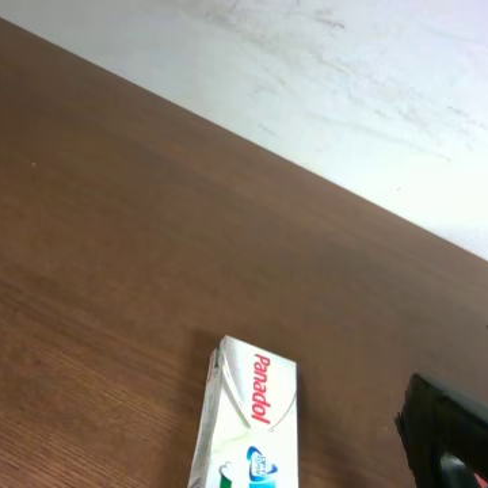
Query: Does the box seen at (244, 456) lie on the left-hand or right-hand side of the gripper?
Result: Right
Query: Distance the end effector must still advance to draw even with the box seen at (244, 456), in metres?
Result: 0.082m
Query: How far is the box seen at (244, 456) from the tool's pointing line, up or down, in the wrist camera image, in metres?
Result: Down 0.122m
